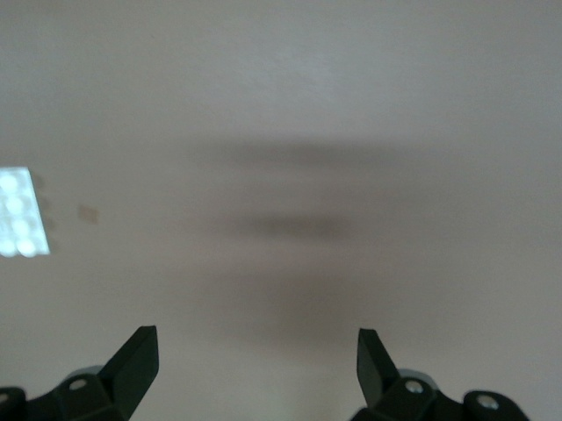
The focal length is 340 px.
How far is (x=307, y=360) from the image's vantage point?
0.54 meters

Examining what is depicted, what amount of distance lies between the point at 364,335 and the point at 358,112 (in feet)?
1.12

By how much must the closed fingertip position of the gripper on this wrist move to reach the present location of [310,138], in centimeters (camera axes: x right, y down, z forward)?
(4.6, -15.5, 27.5)

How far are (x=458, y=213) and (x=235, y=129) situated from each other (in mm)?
318

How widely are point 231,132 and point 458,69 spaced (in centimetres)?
28.9

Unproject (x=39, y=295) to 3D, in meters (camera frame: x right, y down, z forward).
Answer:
(-0.385, 0.132, 0.533)

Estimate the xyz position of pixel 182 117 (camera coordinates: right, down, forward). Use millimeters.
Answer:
(-132, -123, 441)

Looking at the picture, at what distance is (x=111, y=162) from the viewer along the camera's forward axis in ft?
1.52

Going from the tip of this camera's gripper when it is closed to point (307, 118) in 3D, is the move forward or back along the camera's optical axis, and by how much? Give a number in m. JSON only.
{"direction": "forward", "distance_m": 0.268}

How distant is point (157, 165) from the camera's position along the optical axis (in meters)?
0.46

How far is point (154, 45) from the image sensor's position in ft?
1.37

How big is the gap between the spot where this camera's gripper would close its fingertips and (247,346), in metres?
0.41

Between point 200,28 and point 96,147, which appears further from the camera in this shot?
point 96,147

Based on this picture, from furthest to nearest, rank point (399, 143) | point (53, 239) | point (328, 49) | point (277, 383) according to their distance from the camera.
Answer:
point (277, 383) > point (53, 239) > point (399, 143) > point (328, 49)

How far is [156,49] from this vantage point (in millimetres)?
419

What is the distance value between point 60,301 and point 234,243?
0.30 metres

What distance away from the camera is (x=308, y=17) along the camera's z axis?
398 mm

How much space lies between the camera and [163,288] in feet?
1.69

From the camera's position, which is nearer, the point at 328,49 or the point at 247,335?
the point at 328,49

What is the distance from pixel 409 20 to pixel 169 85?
0.30m

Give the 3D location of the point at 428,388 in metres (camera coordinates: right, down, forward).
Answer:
(0.044, 0.054, 0.103)

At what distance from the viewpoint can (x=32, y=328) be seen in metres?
0.55

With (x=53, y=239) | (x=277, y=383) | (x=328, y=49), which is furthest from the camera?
(x=277, y=383)

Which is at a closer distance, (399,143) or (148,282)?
(399,143)

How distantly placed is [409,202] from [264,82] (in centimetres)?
24.5

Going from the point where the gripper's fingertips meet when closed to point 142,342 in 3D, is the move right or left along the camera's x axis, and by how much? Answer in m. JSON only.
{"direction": "left", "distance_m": 0.045}

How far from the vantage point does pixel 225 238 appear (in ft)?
1.59
